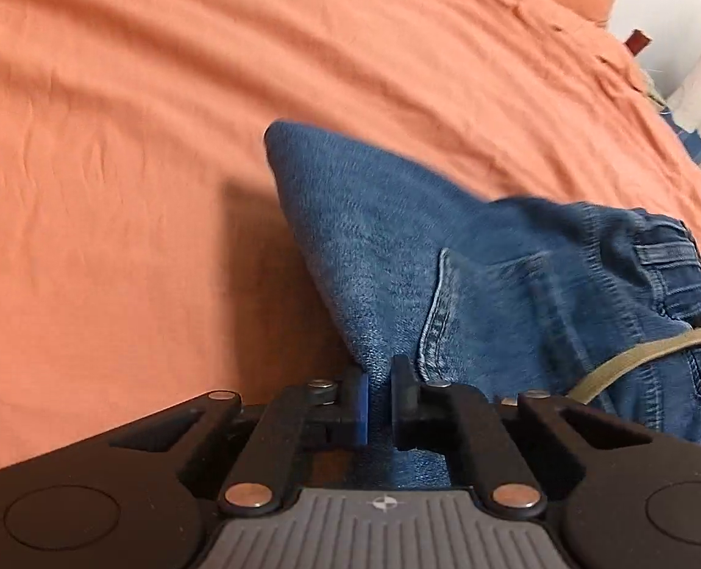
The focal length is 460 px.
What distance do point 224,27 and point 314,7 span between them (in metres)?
0.144

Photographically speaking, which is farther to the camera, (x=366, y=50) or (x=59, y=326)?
(x=366, y=50)

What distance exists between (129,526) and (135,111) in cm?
28.0

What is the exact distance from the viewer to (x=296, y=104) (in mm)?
335

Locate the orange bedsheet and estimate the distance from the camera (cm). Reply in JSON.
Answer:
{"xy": [107, 61], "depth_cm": 26.9}

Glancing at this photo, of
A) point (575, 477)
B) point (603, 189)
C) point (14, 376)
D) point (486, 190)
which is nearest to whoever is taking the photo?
point (575, 477)

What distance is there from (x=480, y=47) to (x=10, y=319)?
0.639 meters

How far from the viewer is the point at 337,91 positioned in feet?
1.200

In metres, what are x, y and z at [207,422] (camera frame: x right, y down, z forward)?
(-0.029, 0.028, 0.086)

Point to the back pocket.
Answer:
[503, 317]

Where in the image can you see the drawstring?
(650,353)

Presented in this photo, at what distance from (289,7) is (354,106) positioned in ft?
0.522

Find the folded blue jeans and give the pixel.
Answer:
[442,262]

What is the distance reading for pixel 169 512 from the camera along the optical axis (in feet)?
0.188

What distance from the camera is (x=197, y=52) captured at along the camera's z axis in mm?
313

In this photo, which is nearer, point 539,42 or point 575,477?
point 575,477

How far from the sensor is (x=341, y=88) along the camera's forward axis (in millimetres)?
370

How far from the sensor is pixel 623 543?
0.046m

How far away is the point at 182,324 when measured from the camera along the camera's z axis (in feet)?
0.710

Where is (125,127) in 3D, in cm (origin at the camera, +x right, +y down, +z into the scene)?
(-14.6, -9.7, 25.5)

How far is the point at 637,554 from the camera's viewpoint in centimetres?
4.3
